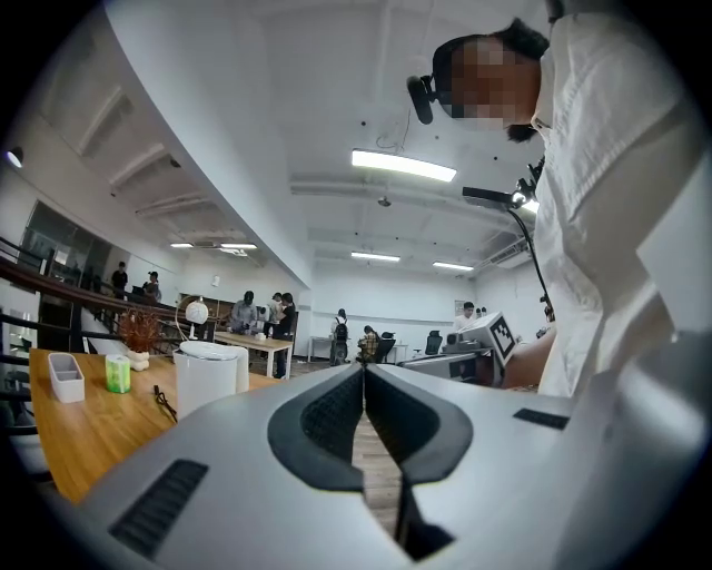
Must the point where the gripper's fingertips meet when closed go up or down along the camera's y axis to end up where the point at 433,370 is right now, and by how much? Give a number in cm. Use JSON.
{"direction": "down", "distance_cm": 5.6}

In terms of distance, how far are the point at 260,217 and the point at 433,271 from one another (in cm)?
507.1

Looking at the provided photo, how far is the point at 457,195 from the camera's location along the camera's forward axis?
9.104 feet

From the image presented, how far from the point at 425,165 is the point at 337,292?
4.153 m

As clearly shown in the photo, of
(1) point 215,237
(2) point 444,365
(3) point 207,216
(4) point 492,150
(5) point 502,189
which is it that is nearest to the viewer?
(2) point 444,365

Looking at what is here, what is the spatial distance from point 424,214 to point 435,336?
2.940 meters

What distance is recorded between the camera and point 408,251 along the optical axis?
15.094 ft

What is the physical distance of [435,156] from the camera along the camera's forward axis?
214.6 cm

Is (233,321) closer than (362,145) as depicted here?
No

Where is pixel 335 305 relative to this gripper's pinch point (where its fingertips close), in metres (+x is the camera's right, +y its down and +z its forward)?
(-0.685, 0.612, 4.950)

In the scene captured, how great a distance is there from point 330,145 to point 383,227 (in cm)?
217.3

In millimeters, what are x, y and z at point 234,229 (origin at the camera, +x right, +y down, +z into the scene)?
(-3545, -1555, 4068)

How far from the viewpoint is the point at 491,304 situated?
4.464 m

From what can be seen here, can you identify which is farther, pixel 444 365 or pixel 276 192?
pixel 276 192

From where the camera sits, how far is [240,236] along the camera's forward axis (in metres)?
4.379

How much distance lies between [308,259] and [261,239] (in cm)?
246.0

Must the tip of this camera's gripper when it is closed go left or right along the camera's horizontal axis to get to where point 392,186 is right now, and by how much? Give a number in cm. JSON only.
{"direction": "right", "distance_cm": 61.9}

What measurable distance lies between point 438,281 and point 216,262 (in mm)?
7735

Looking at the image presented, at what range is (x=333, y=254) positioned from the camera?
5.145m

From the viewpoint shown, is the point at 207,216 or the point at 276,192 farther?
the point at 207,216

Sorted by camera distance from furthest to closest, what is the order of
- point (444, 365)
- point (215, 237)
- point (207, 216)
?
point (215, 237)
point (207, 216)
point (444, 365)

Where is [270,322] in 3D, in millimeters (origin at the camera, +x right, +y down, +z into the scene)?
(-1639, 728, 2927)

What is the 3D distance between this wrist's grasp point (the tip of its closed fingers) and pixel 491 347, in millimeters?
197

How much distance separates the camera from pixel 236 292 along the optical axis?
15.625ft

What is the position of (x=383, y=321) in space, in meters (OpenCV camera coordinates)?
(0.776, 1.131, 4.967)

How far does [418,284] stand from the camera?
5228 mm

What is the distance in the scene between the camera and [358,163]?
165.7 centimetres
